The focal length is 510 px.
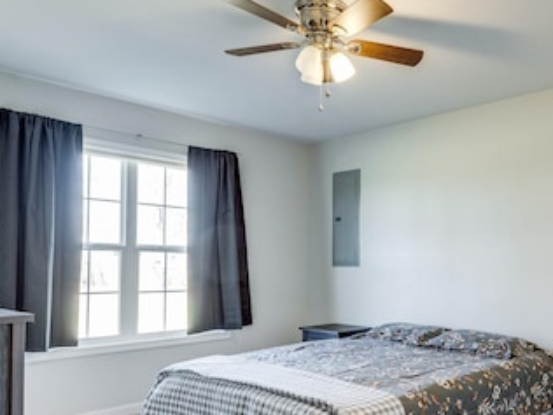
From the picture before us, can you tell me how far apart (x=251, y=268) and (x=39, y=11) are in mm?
2676

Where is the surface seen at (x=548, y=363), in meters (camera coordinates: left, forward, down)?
(-1.81, 3.04, 1.04)

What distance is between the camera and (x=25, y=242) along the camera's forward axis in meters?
3.90

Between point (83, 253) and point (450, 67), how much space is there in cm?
298

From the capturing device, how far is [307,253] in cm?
541

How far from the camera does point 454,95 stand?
3.72 m

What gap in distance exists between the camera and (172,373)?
3.07m

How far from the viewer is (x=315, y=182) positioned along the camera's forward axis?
213 inches

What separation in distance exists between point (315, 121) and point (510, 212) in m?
1.90

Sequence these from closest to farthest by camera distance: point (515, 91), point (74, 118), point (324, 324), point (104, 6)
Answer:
1. point (104, 6)
2. point (515, 91)
3. point (74, 118)
4. point (324, 324)

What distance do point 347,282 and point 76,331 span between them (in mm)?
2316

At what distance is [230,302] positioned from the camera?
4.70 meters

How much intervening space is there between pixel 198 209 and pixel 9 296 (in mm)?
1489

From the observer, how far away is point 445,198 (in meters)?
4.09

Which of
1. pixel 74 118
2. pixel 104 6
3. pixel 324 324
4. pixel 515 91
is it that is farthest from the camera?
pixel 324 324

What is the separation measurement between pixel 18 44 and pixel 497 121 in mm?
3186

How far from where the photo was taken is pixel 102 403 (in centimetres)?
409

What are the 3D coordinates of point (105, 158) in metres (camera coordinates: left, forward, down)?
(1.26, 4.39, -0.36)

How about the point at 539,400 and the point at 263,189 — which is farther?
the point at 263,189

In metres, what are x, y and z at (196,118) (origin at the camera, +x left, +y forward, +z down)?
(0.63, 4.75, -0.76)

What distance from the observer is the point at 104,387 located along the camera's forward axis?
4.11m

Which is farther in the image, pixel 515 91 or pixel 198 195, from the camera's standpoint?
pixel 198 195

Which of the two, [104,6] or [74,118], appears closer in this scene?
[104,6]
